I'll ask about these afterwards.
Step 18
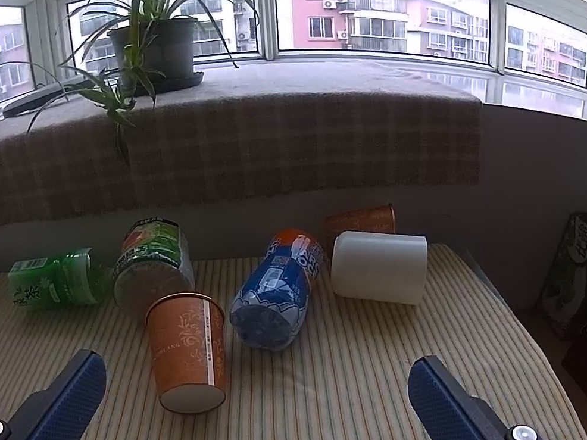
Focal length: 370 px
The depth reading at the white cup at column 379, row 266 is 13.7 in.
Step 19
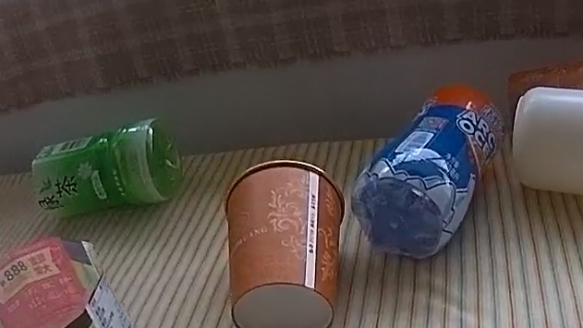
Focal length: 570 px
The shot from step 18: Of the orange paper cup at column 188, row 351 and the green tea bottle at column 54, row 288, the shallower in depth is the orange paper cup.
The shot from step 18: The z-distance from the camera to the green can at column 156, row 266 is 13.3 in.
